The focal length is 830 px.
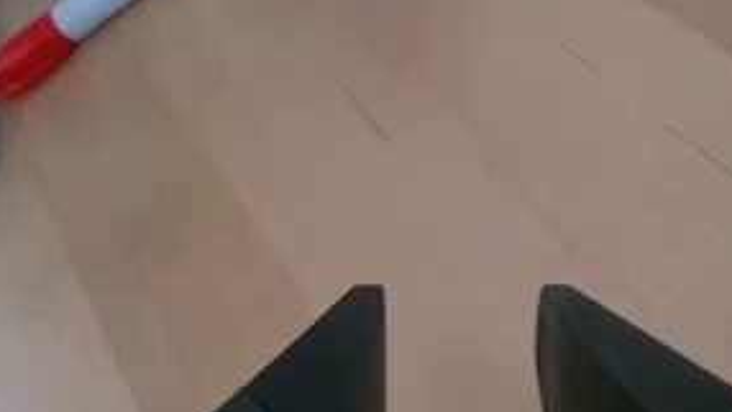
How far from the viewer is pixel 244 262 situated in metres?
0.191

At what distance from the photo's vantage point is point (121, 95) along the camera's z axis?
238 mm

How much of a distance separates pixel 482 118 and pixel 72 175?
0.121m

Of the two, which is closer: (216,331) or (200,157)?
(216,331)

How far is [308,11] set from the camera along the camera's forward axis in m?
0.216

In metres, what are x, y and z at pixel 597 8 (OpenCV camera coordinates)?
(0.049, -0.041, 0.172)

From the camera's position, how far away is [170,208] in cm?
21.0

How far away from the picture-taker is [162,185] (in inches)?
8.44

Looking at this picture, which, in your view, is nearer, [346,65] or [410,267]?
[410,267]

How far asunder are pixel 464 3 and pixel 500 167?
45mm

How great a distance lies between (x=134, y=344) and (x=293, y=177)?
54mm

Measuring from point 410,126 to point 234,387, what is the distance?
67mm

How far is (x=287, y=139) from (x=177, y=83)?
0.047 m

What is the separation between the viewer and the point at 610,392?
0.080 metres

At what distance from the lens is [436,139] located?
0.586 feet

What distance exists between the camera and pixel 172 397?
184 millimetres

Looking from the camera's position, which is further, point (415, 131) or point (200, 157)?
point (200, 157)

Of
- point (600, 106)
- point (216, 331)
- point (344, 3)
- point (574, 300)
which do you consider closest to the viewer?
point (574, 300)

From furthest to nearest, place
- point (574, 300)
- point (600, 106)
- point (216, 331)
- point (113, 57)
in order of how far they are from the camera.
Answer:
point (113, 57) > point (216, 331) > point (600, 106) > point (574, 300)

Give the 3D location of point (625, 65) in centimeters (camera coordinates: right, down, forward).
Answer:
(5.2, -2.8, 16.3)

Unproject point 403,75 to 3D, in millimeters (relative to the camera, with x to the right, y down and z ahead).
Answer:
(9, -30, 191)

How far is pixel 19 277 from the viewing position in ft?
0.744
